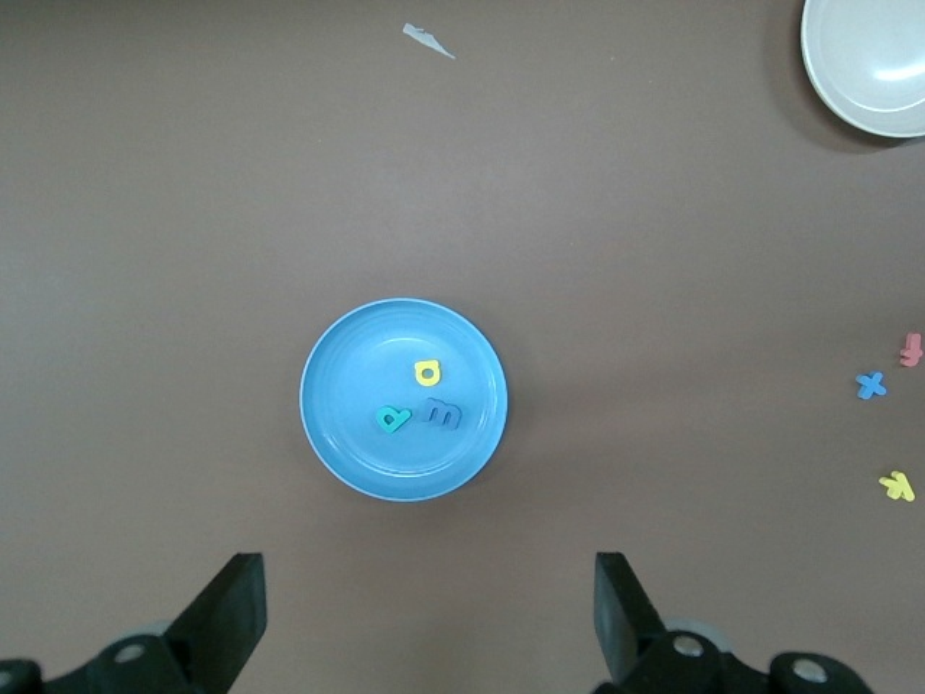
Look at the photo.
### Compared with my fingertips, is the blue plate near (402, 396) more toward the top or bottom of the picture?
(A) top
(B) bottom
A

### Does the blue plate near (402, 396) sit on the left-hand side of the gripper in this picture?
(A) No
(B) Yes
B

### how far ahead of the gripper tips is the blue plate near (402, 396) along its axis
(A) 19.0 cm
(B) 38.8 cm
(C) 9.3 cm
B

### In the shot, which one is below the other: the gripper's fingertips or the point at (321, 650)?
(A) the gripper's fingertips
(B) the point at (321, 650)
B

